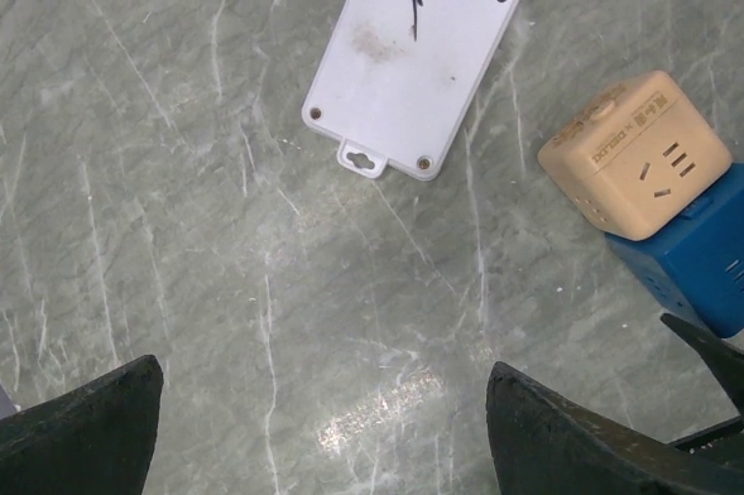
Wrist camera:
Prompt: If the robot's leftward approach in the camera view was meant to end in line with the blue cube at pixel 735,251, which error did it make, stopped short or overshot?
Response: overshot

Prompt: Turn the image upside down: which of the blue cube at pixel 735,251 or the tan cube at pixel 636,157 would now appear higher?
Response: the blue cube

Prompt: To keep clear of the blue cube at pixel 735,251, should the operator jog the gripper to the left or right, as seen in the camera image?
Response: left

Prompt: Which way should the camera turn, left or right, for the tan cube at pixel 636,157 to still be visible after whatever is at the centre of the current view has left the frame?
Response: right

